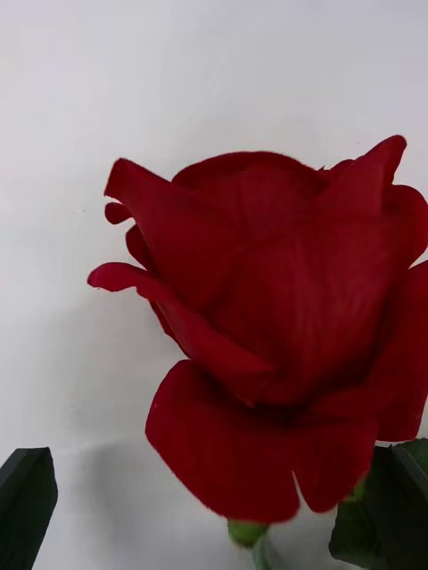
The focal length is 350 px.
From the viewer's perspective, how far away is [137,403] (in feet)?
0.414

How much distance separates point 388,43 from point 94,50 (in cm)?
12.1

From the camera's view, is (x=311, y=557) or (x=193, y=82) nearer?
(x=311, y=557)

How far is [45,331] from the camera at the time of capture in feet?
0.428

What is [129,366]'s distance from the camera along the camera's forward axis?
0.128 meters

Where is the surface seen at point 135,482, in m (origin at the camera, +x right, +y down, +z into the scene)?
(-0.027, 0.070, 0.123)

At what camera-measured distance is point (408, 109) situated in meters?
0.136

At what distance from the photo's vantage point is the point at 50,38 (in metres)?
0.146

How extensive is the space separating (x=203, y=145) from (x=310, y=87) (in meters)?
0.049

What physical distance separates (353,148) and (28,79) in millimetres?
135

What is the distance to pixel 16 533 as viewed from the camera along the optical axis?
0.081 metres

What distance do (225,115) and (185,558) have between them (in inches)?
6.46

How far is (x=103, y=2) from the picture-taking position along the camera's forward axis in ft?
0.482

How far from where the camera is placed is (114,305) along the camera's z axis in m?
0.131

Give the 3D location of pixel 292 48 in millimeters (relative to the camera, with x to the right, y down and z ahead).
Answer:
(33, -97, 141)

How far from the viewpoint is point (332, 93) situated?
0.138m

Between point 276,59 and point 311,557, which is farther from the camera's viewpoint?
point 276,59

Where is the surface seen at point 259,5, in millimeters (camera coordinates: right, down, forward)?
(20, -117, 144)
